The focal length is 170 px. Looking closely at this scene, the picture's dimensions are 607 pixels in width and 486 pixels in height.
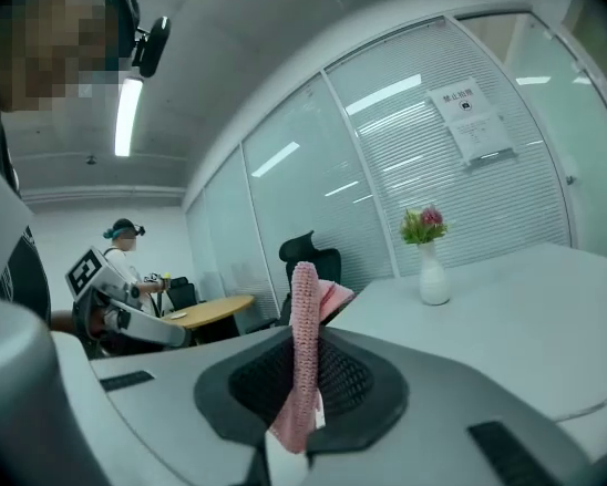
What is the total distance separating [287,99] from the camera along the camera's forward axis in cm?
128.9

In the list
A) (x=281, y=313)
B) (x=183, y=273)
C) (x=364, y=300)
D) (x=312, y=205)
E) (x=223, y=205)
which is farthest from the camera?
(x=183, y=273)

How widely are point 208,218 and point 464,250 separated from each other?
9.552 feet

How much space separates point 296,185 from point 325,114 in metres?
0.60

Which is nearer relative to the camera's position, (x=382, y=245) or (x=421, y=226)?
(x=421, y=226)

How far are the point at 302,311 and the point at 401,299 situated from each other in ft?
2.12

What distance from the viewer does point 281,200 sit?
4.674 feet

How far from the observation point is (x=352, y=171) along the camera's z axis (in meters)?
1.02

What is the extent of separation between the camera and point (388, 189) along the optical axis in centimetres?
90.3

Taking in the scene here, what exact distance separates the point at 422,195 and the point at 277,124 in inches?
54.09

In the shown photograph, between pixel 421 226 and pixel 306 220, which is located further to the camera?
pixel 306 220

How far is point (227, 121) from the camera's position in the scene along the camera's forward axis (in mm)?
1899

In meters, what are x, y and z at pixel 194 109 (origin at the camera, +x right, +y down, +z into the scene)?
(-1.816, -2.219, 2.063)

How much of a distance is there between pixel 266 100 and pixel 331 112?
2.897ft

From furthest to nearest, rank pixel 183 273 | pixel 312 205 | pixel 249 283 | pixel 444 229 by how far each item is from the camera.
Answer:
pixel 183 273 → pixel 249 283 → pixel 312 205 → pixel 444 229

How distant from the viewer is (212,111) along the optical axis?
2198mm

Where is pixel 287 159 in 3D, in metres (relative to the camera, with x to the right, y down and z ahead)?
(-0.139, -0.710, 1.347)

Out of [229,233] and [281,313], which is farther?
[229,233]

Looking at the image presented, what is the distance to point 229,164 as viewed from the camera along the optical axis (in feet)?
6.30

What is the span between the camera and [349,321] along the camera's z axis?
546mm

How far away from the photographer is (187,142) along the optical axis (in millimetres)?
2637

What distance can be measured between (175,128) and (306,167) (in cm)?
291.4

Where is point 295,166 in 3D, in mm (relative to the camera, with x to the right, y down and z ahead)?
(-70, -626, 1304)
